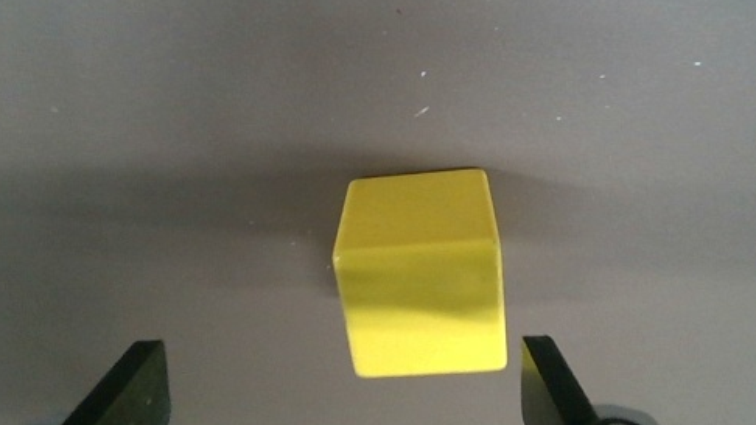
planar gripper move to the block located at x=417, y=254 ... 2.0 centimeters right / 2.3 centimeters up
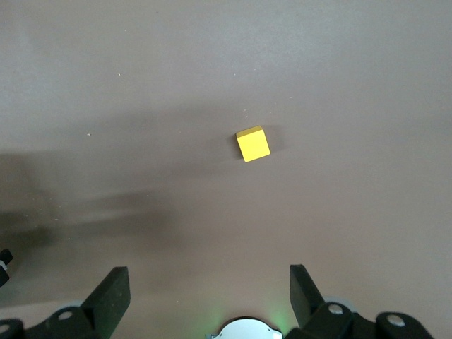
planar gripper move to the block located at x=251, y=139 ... 5.8 centimeters right / 7.7 centimeters up
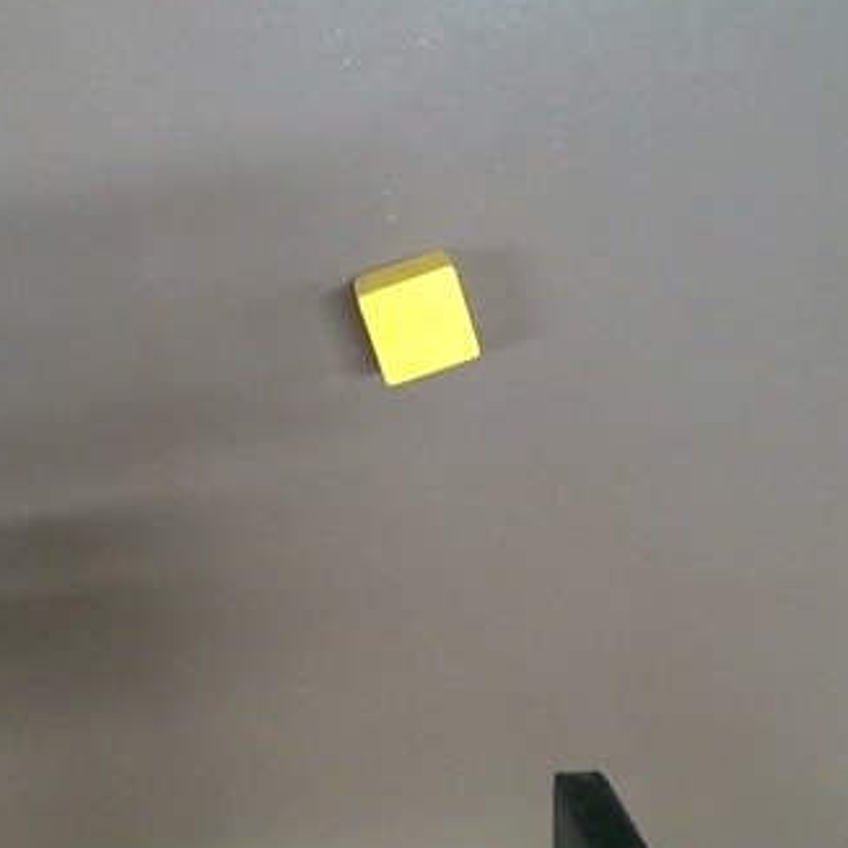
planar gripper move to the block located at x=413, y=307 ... 5.8 centimeters right / 8.0 centimeters up
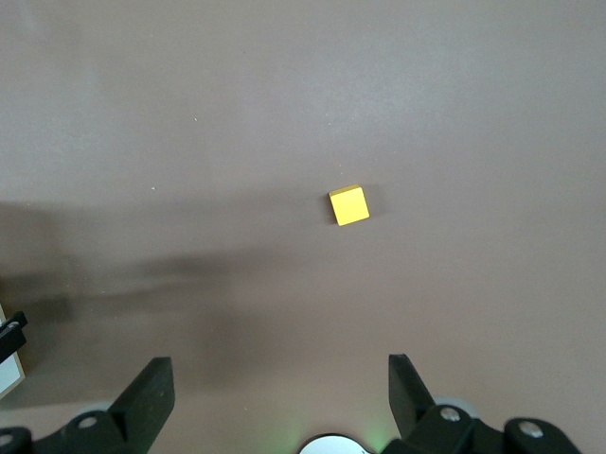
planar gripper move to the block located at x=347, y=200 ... 8.1 centimeters right / 5.5 centimeters up
